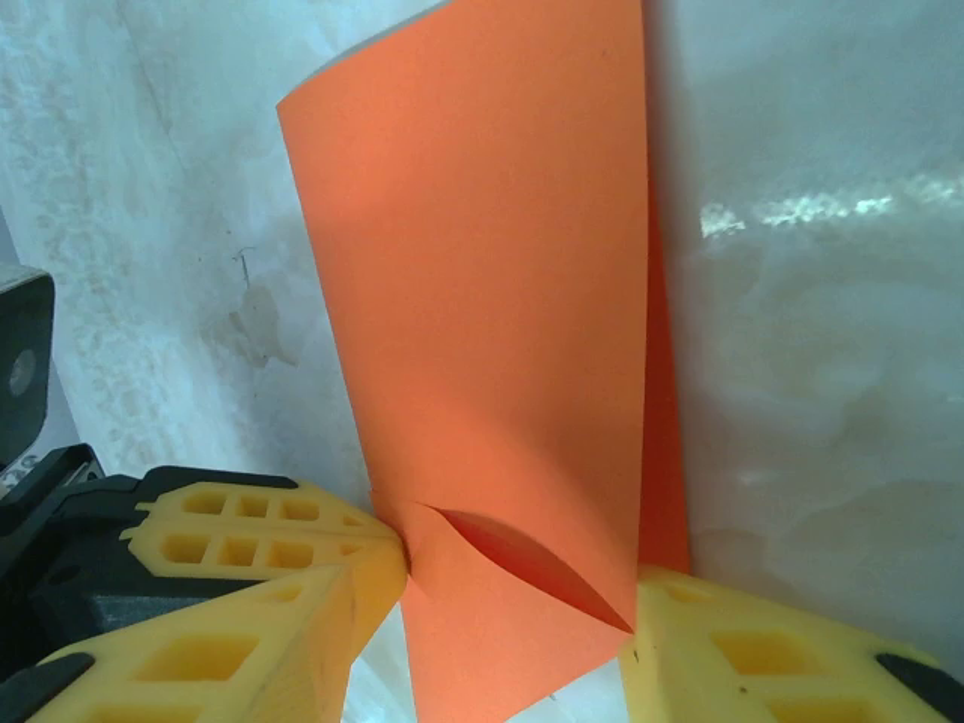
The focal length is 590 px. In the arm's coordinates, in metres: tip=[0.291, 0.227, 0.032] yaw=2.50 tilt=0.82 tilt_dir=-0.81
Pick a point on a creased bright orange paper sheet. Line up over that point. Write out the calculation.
Creased bright orange paper sheet: at (467, 154)
Where the gripper would land: (573, 534)
Error right in the picture ≈ -0.023 m
Error up in the picture ≈ 0.065 m
Picture right, in the arm's axes = (cos(yaw), sin(yaw)) = (cos(2.50), sin(2.50)) = (-0.801, 0.598)
Picture up, in the arm's axes = (-sin(yaw), cos(yaw)) = (-0.598, -0.801)
Move = error right * picture right + error up * picture up = -0.023 * (-0.801, 0.598) + 0.065 * (-0.598, -0.801) = (-0.020, -0.066) m
New position = tip + move = (0.291, 0.227) + (-0.020, -0.066) = (0.271, 0.161) m
Length of the move = sqrt((-0.020)^2 + (-0.066)^2) = 0.069 m
Already lined up (within 0.02 m)? 0.069 >= 0.02, so no
